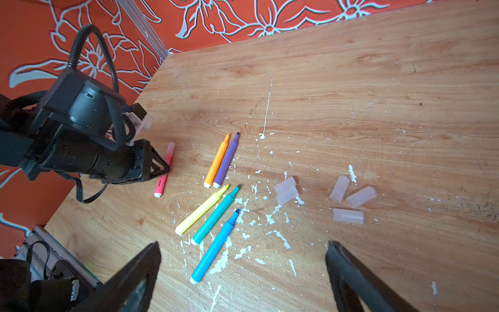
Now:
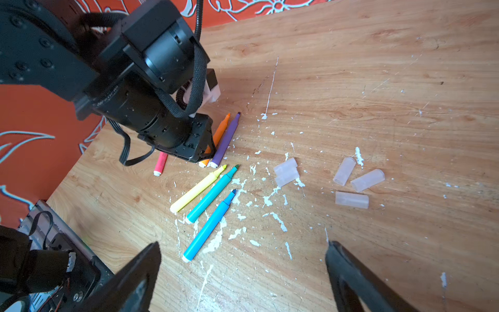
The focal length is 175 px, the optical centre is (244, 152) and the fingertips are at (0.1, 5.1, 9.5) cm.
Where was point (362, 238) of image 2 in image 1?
[360, 252]
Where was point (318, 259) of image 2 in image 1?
[321, 275]
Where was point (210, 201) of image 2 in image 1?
[215, 221]
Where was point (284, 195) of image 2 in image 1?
[286, 213]
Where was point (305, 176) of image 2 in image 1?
[304, 194]
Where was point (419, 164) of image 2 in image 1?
[406, 180]
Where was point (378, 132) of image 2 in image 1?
[368, 150]
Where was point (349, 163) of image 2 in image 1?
[343, 180]
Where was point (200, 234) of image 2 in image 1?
[206, 255]
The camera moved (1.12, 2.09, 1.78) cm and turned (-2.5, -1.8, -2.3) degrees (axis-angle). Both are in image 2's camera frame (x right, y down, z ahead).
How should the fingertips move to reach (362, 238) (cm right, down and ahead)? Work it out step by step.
Same point in image 1: (360, 252)
Lens distortion: small, but non-square pixels can throw off triangulation
Depth by eye ≈ 20.7 cm
Right of the camera ≈ 14.1 cm
Down from the camera ≈ 9.5 cm
From the fingertips = (right, down, depth) - fingertips = (14.1, 9.5, 20.7) - (0.1, 5.1, 9.5) = (14.0, 4.4, 11.2) cm
Would the fingertips close on that exact spot? no
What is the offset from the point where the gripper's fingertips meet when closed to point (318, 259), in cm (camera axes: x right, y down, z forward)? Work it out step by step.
Same point in image 1: (321, 275)
Lens distortion: small, but non-square pixels can throw off triangulation
Depth by eye ≈ 21.3 cm
Right of the camera ≈ 9.0 cm
Down from the camera ≈ 12.2 cm
From the fingertips = (right, down, depth) - fingertips = (9.0, 12.2, 21.3) - (0.1, 5.1, 9.5) = (8.9, 7.1, 11.8) cm
Would the fingertips close on that exact spot? no
